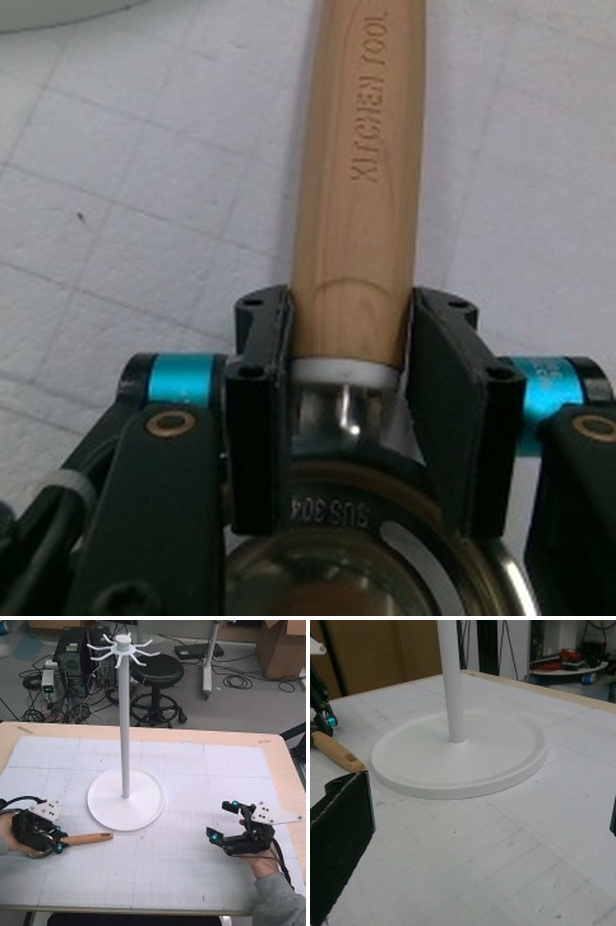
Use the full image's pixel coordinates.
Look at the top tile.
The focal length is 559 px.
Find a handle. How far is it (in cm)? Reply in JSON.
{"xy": [358, 180], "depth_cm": 8.9}
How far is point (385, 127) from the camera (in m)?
0.091
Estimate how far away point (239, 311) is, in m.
0.087
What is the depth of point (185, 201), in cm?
11.7
